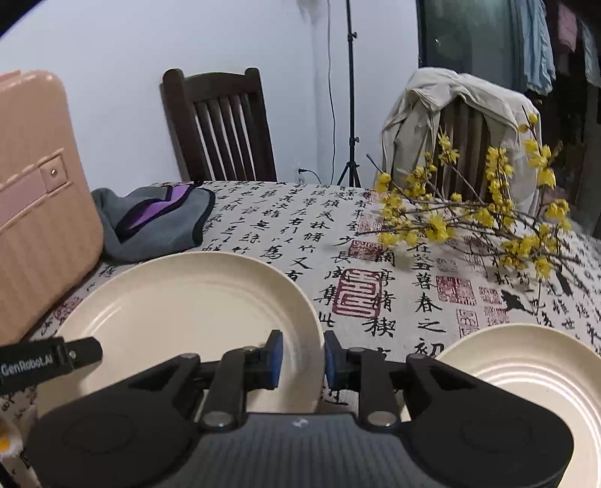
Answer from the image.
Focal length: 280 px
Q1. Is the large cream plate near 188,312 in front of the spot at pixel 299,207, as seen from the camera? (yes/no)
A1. Yes

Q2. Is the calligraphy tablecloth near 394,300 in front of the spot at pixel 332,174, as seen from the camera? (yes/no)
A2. Yes

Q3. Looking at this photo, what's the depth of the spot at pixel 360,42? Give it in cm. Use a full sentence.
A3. The distance between the lens and the spot at pixel 360,42 is 103.2 centimeters.

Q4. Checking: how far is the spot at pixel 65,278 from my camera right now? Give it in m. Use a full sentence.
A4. The distance between the lens and the spot at pixel 65,278 is 0.210 meters.

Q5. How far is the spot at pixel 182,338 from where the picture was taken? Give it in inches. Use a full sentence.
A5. The range from the camera to the spot at pixel 182,338 is 6.8 inches.

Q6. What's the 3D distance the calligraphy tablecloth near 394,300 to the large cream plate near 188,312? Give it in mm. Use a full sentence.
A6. Between the calligraphy tablecloth near 394,300 and the large cream plate near 188,312, the distance is 156 millimeters.

